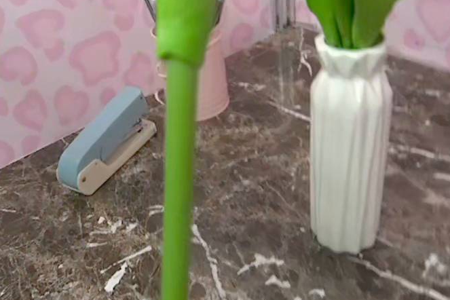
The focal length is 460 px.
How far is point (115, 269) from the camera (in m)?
0.449
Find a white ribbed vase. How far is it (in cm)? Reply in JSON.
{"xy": [350, 86], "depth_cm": 32.8}
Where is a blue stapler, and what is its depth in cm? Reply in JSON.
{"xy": [119, 131], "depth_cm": 56.8}
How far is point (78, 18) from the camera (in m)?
0.693
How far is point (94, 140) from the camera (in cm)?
53.9
